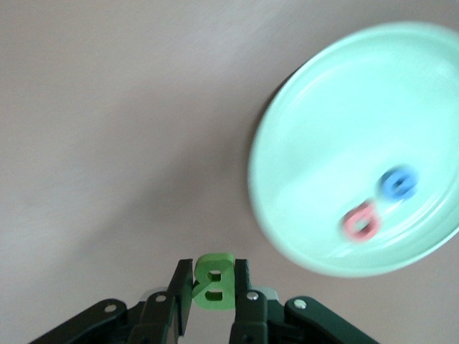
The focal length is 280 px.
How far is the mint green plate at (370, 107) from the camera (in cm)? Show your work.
Physical size: about 19.8 cm
Edge pixels: (353, 34), (353, 276)
Apparent size = 276 - 34 = 242 px
Distance = focal length * physical size / apparent size = 280 * 19.8 / 242 = 22.9 cm
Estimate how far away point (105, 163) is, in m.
0.225
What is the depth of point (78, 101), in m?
0.209
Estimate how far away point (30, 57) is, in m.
0.197
